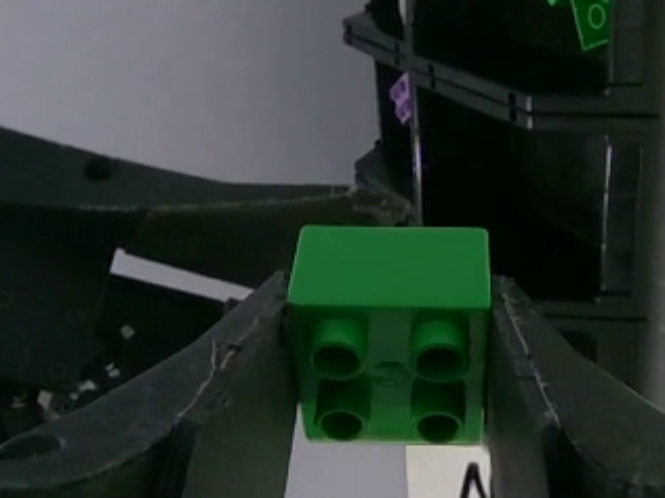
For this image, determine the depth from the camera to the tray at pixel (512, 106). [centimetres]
43.4
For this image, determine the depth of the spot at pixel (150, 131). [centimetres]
73.3
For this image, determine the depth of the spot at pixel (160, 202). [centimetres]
20.4
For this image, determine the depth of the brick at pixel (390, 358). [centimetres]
13.6
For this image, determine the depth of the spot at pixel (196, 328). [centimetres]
25.5
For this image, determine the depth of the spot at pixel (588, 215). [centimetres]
52.0
